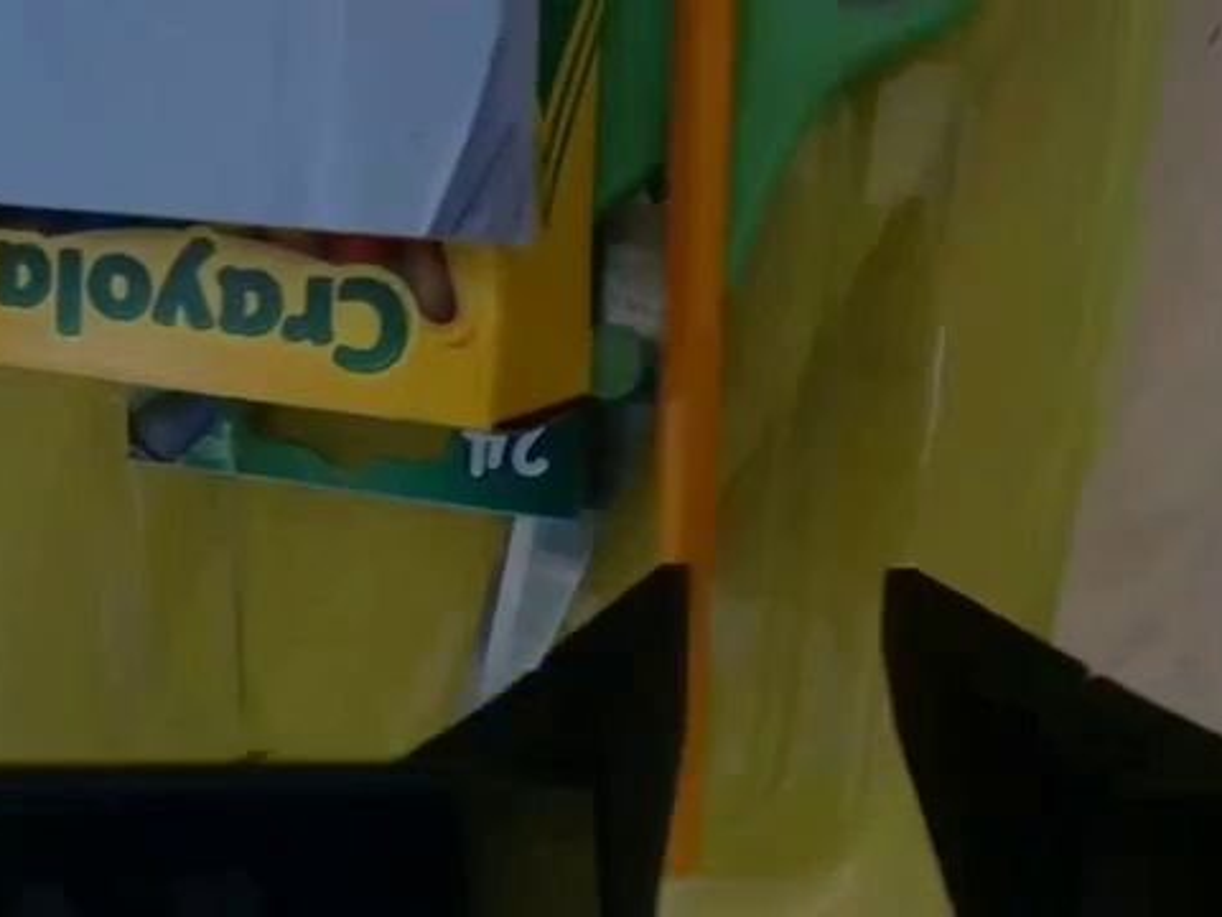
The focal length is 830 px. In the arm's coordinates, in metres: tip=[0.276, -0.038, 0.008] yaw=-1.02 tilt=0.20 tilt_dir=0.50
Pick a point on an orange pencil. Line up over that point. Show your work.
Orange pencil: at (696, 383)
Going straight down, the gripper lands at: (783, 565)
Gap right in the image ≈ -0.013 m
Gap up in the image ≈ 0.030 m
Image right, in the arm's axes = (cos(yaw), sin(yaw)) = (cos(-1.02), sin(-1.02)) = (0.523, -0.852)
Image up, in the arm's axes = (-sin(yaw), cos(yaw)) = (0.852, 0.523)
Move = gap right * image right + gap up * image up = -0.013 * (0.523, -0.852) + 0.030 * (0.852, 0.523) = (0.019, 0.027) m
Goal = tip + move = (0.276, -0.038) + (0.019, 0.027) = (0.295, -0.011) m
Distance to move = sqrt(0.019^2 + 0.027^2) = 0.033 m
Lined up before the move (within 0.02 m)? 0.033 >= 0.02, so no
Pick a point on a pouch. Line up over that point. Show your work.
Pouch: at (793, 727)
Going straight down, the gripper lands at: (783, 565)
Gap right in the image ≈ 0.002 m
Gap up in the image ≈ -0.028 m
Image right, in the arm's axes = (cos(yaw), sin(yaw)) = (cos(-1.02), sin(-1.02)) = (0.523, -0.852)
Image up, in the arm's axes = (-sin(yaw), cos(yaw)) = (0.852, 0.523)
Move = gap right * image right + gap up * image up = 0.002 * (0.523, -0.852) + (-0.028) * (0.852, 0.523) = (-0.023, -0.016) m
Goal = tip + move = (0.276, -0.038) + (-0.023, -0.016) = (0.253, -0.054) m
Distance to move = sqrt((-0.023)^2 + (-0.016)^2) = 0.028 m
Lined up before the move (within 0.02 m)? 0.028 >= 0.02, so no
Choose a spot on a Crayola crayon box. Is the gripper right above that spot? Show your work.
Crayola crayon box: at (235, 304)
Going straight down, the gripper lands at: (783, 565)
Gap right in the image ≈ -0.064 m
Gap up in the image ≈ 0.041 m
Image right, in the arm's axes = (cos(yaw), sin(yaw)) = (cos(-1.02), sin(-1.02)) = (0.523, -0.852)
Image up, in the arm's axes = (-sin(yaw), cos(yaw)) = (0.852, 0.523)
Move = gap right * image right + gap up * image up = -0.064 * (0.523, -0.852) + 0.041 * (0.852, 0.523) = (0.001, 0.076) m
Goal = tip + move = (0.276, -0.038) + (0.001, 0.076) = (0.277, 0.038) m
Distance to move = sqrt(0.001^2 + 0.076^2) = 0.076 m
Lined up (within 0.02 m)? 0.076 >= 0.02, so no
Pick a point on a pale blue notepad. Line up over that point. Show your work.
Pale blue notepad: at (204, 103)
Going straight down, the gripper lands at: (783, 565)
Gap right in the image ≈ -0.062 m
Gap up in the image ≈ 0.060 m
Image right, in the arm's axes = (cos(yaw), sin(yaw)) = (cos(-1.02), sin(-1.02)) = (0.523, -0.852)
Image up, in the arm's axes = (-sin(yaw), cos(yaw)) = (0.852, 0.523)
Move = gap right * image right + gap up * image up = -0.062 * (0.523, -0.852) + 0.060 * (0.852, 0.523) = (0.019, 0.084) m
Goal = tip + move = (0.276, -0.038) + (0.019, 0.084) = (0.295, 0.046) m
Distance to move = sqrt(0.019^2 + 0.084^2) = 0.086 m
Lined up before the move (within 0.02 m)? 0.086 >= 0.02, so no
